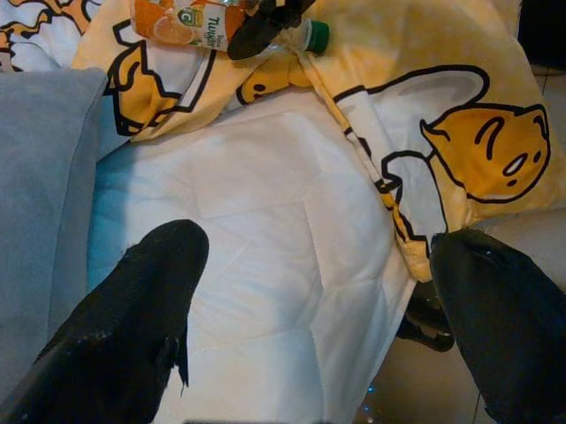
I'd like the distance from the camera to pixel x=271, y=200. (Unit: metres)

Roughly 0.339 m.

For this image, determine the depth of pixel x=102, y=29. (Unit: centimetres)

Roughly 33.0 cm.

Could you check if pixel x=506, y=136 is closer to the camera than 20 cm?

No.

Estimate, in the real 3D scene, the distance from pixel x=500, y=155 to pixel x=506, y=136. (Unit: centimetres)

Roughly 2.2 cm.

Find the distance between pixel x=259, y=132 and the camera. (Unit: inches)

Roughly 14.6 in.

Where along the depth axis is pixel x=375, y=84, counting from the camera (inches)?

Roughly 14.1 in.

